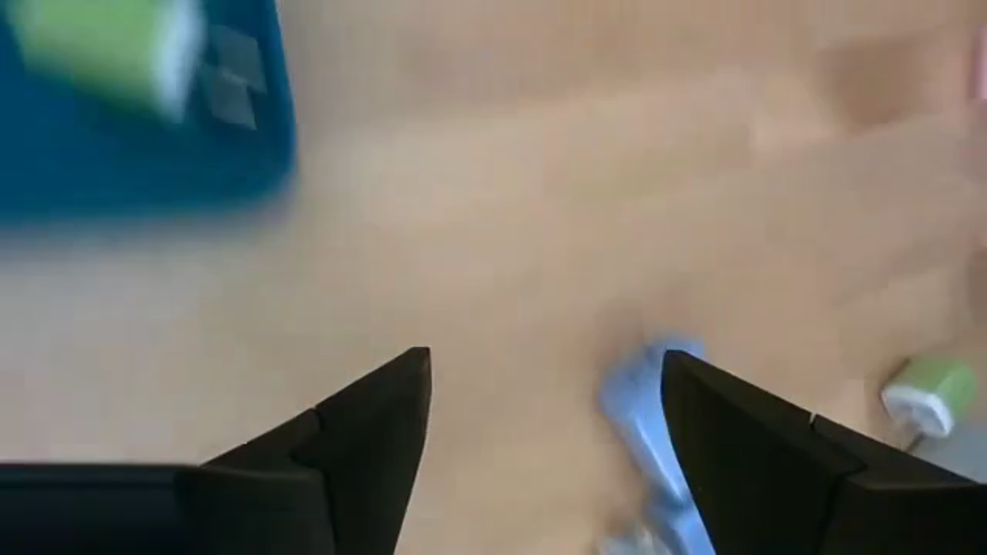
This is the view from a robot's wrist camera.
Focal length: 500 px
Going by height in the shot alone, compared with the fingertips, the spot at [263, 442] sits lower.
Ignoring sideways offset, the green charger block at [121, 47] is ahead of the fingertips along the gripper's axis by 2.4 inches.
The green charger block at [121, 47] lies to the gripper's left.
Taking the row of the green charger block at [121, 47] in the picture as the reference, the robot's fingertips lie below it.
